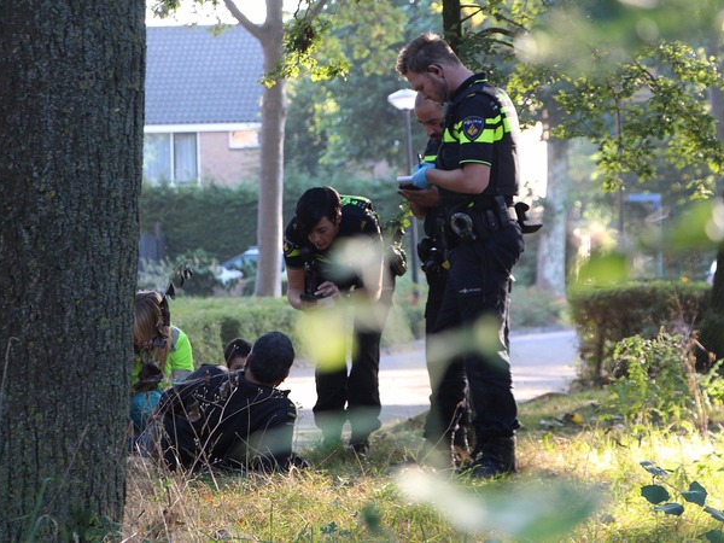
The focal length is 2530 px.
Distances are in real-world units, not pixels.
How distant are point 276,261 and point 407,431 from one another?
92.4 ft

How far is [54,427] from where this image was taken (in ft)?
23.8

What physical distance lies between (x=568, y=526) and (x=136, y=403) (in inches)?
394

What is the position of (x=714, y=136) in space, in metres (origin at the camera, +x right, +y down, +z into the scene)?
(2.25, -0.86, 16.13)

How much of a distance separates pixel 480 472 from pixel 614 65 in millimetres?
8762

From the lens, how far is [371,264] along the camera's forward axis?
13493 millimetres

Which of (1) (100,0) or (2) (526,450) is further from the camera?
(2) (526,450)

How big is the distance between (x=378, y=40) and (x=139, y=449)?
133 ft

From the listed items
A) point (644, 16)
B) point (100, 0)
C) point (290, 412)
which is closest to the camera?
point (644, 16)

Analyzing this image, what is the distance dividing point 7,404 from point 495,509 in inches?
192

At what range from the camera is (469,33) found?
14.9 metres

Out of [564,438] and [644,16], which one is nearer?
[644,16]

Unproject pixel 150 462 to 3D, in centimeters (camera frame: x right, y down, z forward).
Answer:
(-75, 67, 893)

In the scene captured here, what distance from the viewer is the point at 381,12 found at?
1853 inches

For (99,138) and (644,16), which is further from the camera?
(99,138)

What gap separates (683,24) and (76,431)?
17.0ft

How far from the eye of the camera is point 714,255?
8.56 ft

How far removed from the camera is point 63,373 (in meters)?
7.26

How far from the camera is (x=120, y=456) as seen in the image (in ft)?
25.2

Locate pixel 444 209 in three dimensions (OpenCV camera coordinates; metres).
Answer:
(0.39, -0.29, 11.91)

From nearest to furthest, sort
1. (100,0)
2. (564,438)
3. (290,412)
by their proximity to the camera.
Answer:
(100,0) → (290,412) → (564,438)

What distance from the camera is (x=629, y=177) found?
67.2 meters

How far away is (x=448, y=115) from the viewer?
11.7 m
